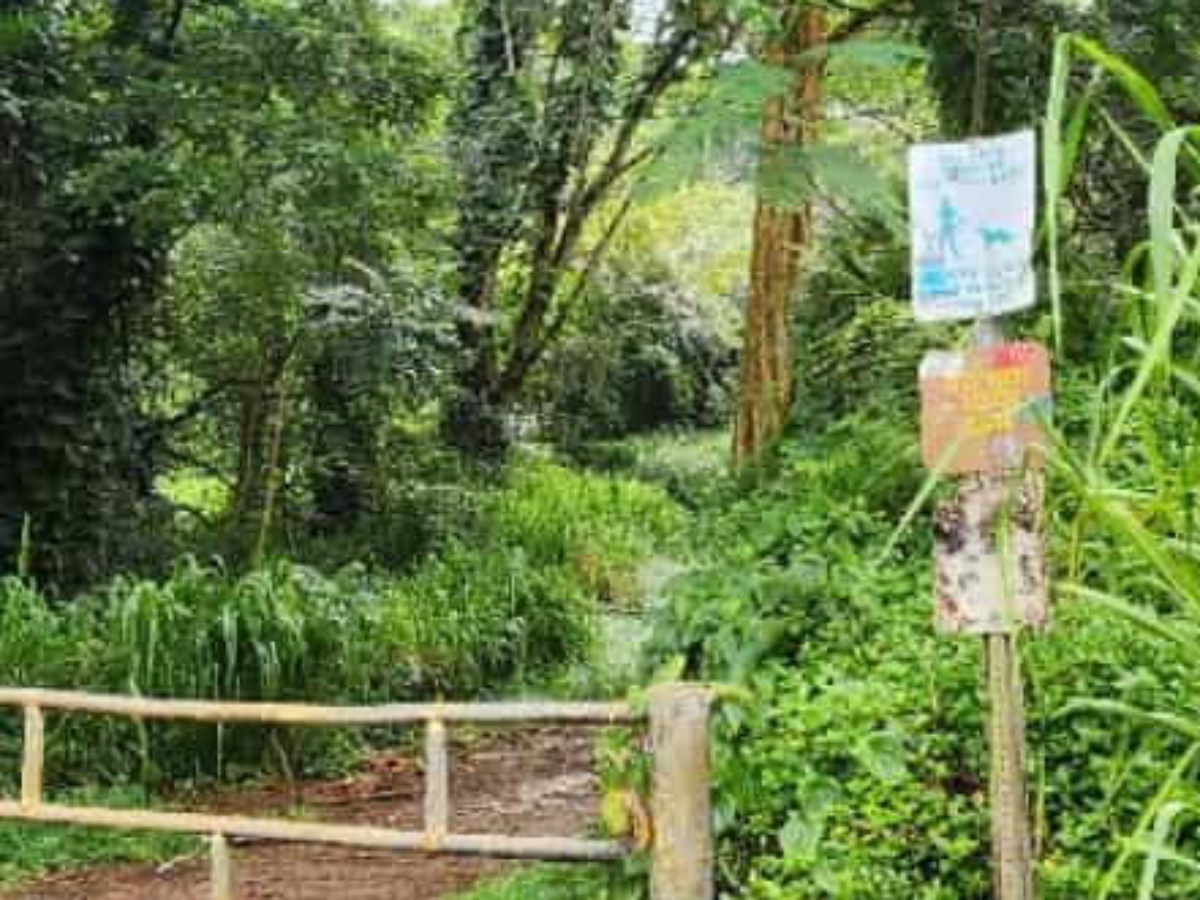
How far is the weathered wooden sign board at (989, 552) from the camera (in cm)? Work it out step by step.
Edges: (989, 474), (989, 636)
True size ≈ 30.0 cm
Apparent size = 636 - 474 = 162 px
Focal length ≈ 1300 px
Distance from the camera = focal length × true size / apparent size = 1300 × 30.0 / 162 = 240.7 cm
